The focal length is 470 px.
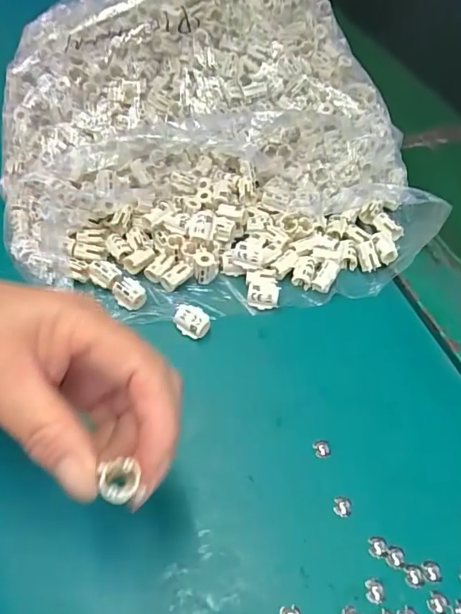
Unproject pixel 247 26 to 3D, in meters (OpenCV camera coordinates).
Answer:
(0.016, -0.266, 0.438)

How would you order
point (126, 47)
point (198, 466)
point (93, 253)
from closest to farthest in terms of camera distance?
point (198, 466), point (93, 253), point (126, 47)

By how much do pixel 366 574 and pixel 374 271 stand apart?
0.210 meters

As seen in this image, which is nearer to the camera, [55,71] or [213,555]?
[213,555]

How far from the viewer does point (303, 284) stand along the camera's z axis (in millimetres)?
349

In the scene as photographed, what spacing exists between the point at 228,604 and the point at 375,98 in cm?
40.4

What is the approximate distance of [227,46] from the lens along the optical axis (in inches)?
16.77

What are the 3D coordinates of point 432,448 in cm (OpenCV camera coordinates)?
(12.0, 8.4, 28.3)

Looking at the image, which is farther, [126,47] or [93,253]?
[126,47]

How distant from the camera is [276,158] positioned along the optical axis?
1.310 ft

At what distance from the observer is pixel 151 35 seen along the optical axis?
0.409 m

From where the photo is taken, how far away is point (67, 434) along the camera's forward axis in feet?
0.569

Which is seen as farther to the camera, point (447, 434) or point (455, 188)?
point (455, 188)

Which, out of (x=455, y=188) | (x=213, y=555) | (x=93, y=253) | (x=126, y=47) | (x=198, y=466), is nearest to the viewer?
(x=213, y=555)

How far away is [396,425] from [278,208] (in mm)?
187

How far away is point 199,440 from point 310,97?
1.021 ft

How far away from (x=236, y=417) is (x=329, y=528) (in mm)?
79

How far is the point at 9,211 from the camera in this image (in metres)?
0.358

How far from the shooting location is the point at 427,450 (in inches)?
11.10

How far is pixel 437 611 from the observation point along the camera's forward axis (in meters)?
0.231

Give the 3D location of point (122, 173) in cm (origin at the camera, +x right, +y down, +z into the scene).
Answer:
(-8.8, -10.9, 37.5)

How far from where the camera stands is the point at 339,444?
279mm

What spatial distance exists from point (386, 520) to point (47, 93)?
1.360ft
